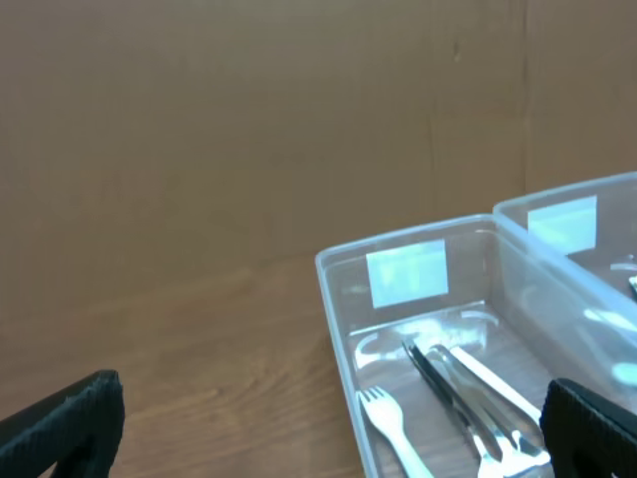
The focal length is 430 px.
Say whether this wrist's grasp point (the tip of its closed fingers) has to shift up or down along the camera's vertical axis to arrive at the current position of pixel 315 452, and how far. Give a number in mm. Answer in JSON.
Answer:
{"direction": "down", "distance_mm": 132}

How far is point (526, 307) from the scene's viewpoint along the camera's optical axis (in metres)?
0.397

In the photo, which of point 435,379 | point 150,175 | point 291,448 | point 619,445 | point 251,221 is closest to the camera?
point 619,445

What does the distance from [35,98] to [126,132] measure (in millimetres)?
105

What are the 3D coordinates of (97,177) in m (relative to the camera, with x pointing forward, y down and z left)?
(0.571, -0.080, 0.287)

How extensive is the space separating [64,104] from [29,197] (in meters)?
0.133

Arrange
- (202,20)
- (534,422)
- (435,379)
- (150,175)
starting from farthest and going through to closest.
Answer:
(150,175) > (202,20) > (435,379) > (534,422)

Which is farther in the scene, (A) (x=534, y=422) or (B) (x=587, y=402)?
(A) (x=534, y=422)

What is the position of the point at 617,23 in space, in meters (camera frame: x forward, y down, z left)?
(0.574, -0.298, -0.414)

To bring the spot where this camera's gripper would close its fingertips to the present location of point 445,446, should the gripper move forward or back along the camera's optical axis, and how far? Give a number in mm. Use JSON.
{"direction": "forward", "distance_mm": 217}

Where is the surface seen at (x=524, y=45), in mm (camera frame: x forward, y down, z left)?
(572, -262, -280)

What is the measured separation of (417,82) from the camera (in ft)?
1.882

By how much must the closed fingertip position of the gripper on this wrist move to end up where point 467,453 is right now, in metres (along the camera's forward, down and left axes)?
(0.208, 0.120, -0.104)

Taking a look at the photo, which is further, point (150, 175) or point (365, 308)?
point (150, 175)

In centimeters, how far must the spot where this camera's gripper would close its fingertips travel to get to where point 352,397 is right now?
18.0

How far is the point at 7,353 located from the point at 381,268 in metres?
0.491

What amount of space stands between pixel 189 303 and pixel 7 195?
0.879ft

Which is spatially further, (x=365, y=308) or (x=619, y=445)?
(x=365, y=308)

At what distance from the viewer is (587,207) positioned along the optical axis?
44.9 centimetres

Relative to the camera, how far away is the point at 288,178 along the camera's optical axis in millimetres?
603

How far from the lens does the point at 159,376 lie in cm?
45.8

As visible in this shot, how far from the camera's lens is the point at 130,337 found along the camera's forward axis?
537 mm

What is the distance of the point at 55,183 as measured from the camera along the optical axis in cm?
56.8

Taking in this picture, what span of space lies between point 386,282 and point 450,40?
1.127 feet

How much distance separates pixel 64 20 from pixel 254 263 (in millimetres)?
375

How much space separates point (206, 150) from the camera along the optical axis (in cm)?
57.5

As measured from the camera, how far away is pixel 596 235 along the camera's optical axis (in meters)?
0.463
